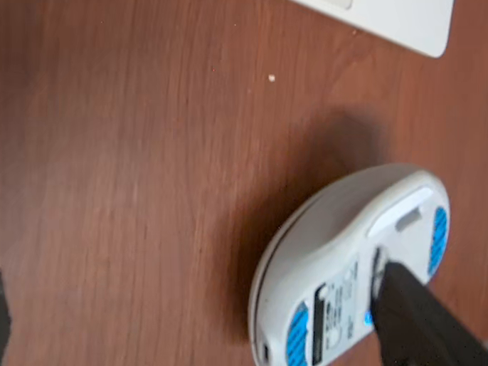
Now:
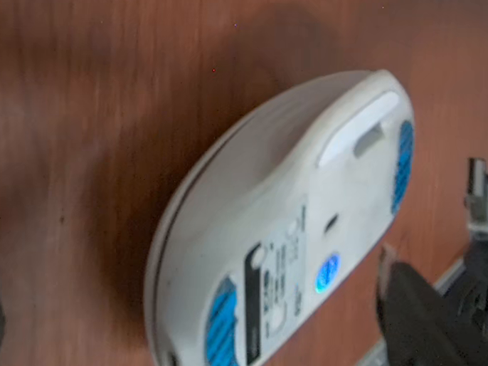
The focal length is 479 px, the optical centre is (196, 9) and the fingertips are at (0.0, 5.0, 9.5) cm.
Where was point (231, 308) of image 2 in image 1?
[304, 323]
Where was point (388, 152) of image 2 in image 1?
[425, 229]
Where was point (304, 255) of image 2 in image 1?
[356, 296]
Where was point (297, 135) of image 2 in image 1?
[354, 212]
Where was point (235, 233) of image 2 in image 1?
[309, 273]
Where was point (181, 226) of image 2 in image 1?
[275, 264]
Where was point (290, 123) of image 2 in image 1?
[349, 202]
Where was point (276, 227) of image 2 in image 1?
[336, 273]
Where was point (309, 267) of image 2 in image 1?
[359, 305]
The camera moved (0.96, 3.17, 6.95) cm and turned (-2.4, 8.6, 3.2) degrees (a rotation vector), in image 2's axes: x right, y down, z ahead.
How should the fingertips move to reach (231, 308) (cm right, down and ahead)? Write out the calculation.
In image 1: (304, 323)
Lens distortion: small, but non-square pixels can throw off triangulation
Estimated depth ≈ 11.1 cm
Right of the camera ≈ 0.8 cm
Down from the camera ≈ 6.5 cm
From the fingertips = (right, down, depth) − fingertips = (0.8, 6.5, 11.1) − (0.0, 5.0, 9.5) = (0.8, 1.5, 1.6) cm
Would closing now pinch that exact spot? no
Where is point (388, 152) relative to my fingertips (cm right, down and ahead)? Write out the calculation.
In image 1: (425, 229)
Lens distortion: small
Corrected for the turn = (425, 229) rotated by (2.4, -8.6, -3.2) degrees = (349, 183)
Disparity in x = 349 − 388 = -39 px
Pixels from centre = 349 − 196 = 153 px
Depth = (focal length × move right − pixels from centre × move ahead) ÷ disparity = (479 × 0.96 − 153 × 6.95) ÷ (-39) = (459.84 − 1063.35) ÷ (-39) = -603.51 ÷ (-39) = 15.5 cm
Right of the camera ≈ 6.2 cm
Down from the camera ≈ 4.3 cm
From the fingertips = (right, down, depth) − fingertips = (6.2, 4.3, 15.5) − (0.0, 5.0, 9.5) = (6.2, -0.7, 6.0) cm
Would closing now pinch that exact spot? no
